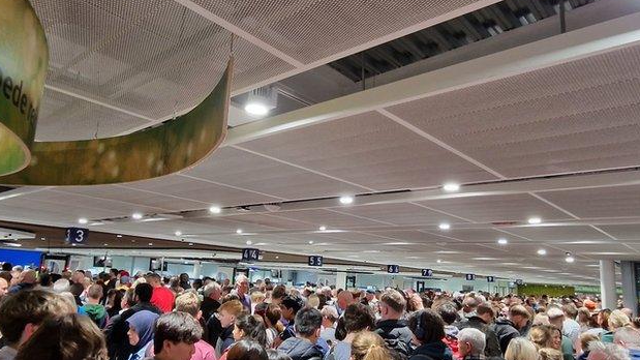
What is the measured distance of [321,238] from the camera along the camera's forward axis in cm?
1419

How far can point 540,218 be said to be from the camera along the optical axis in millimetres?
8512

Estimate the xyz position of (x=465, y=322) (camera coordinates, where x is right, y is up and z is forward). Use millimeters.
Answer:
(1978, -1934, 6499)

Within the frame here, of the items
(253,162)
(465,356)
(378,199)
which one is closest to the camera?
(465,356)

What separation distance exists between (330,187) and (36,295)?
182 inches

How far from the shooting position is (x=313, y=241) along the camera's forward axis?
50.3 feet

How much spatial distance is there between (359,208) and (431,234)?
12.8 ft

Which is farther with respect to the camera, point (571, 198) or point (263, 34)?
point (571, 198)

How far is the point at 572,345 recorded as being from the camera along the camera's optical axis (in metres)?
7.23

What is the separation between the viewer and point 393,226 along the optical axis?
33.8 feet

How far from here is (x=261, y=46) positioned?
2.88 meters

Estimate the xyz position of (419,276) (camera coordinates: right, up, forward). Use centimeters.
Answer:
(795, -778, 3839)

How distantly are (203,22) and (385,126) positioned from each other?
6.09ft

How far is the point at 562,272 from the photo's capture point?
2475cm

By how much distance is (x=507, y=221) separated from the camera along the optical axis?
29.7ft

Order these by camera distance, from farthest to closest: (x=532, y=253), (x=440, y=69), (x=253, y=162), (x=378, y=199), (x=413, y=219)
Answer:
(x=532, y=253)
(x=413, y=219)
(x=378, y=199)
(x=253, y=162)
(x=440, y=69)

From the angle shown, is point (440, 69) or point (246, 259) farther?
point (246, 259)

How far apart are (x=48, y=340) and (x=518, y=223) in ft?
29.1

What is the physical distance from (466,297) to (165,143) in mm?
7400

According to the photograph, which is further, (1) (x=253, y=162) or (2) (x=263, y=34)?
(1) (x=253, y=162)

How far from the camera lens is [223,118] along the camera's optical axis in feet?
8.00

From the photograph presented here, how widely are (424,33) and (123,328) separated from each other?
4.09m

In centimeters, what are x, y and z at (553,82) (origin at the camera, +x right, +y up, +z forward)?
(150, 63, 311)
